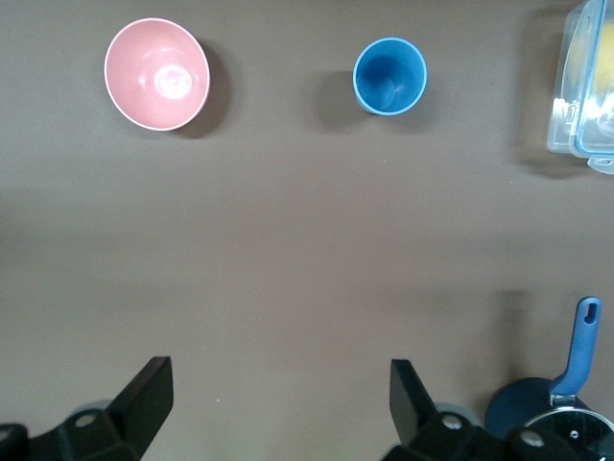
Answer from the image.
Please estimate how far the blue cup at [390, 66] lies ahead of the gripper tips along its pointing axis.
Roughly 13 inches

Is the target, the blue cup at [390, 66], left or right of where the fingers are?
Right

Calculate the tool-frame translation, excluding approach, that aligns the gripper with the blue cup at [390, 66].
Right 5 inches and up 9 inches

